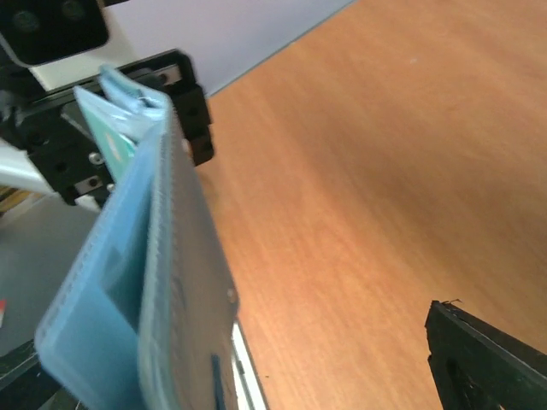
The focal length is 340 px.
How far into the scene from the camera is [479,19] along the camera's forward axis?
0.49m

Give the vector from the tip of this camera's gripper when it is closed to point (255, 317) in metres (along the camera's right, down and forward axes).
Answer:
(-0.019, 0.108, 0.319)

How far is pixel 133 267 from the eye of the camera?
63 mm

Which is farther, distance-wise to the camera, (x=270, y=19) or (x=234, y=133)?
(x=270, y=19)

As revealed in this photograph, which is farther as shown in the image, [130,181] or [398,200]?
[398,200]

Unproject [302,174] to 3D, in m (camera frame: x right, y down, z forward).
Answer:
(0.044, -0.040, 0.483)

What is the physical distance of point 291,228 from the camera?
452 millimetres

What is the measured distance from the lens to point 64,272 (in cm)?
58.2

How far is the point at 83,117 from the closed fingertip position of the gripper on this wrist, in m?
0.13

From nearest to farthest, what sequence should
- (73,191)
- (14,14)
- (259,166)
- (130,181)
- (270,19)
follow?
(130,181), (14,14), (73,191), (259,166), (270,19)

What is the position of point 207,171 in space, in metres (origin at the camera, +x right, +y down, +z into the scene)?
(-0.107, -0.052, 0.563)

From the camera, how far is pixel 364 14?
58.9 centimetres

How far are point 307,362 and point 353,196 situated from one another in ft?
0.68

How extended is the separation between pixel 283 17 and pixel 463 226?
53.6 cm

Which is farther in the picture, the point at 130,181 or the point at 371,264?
the point at 371,264

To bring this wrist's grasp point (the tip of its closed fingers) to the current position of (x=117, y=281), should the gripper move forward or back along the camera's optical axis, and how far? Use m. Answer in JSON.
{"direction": "back", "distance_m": 0.038}

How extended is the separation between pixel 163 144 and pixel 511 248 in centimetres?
37.9

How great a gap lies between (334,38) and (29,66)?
1.787 feet

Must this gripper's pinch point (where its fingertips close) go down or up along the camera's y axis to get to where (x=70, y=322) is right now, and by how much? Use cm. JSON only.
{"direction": "up", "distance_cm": 1.7}

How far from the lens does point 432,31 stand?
51.1cm

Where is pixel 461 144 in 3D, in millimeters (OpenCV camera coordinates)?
(234, -71, 411)

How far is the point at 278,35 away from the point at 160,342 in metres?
0.75

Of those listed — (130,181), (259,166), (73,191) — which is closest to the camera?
(130,181)

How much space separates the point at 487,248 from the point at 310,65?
403 millimetres

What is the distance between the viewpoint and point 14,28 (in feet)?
0.44

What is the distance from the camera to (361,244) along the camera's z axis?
403 millimetres

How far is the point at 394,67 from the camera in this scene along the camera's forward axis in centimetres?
50.8
